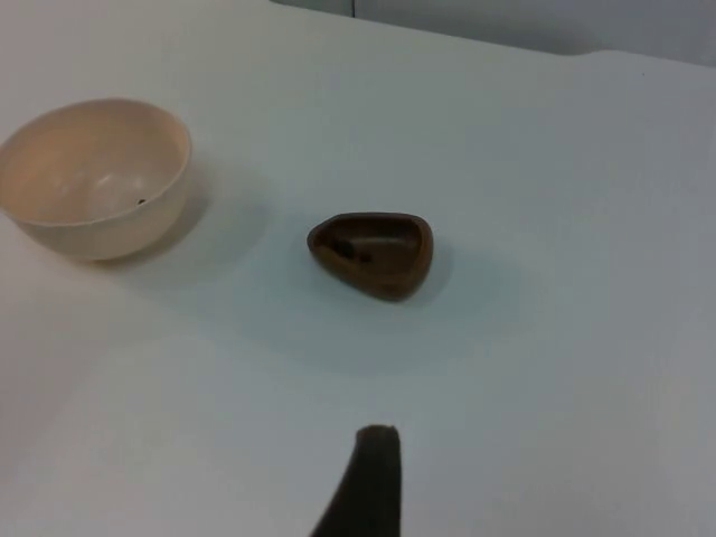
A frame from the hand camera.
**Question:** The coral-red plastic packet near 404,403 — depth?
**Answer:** I don't see a coral-red plastic packet.

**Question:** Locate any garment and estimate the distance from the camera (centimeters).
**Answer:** I don't see the garment anywhere in the frame.

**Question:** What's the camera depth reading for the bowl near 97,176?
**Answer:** I'd say 56.8 centimeters.

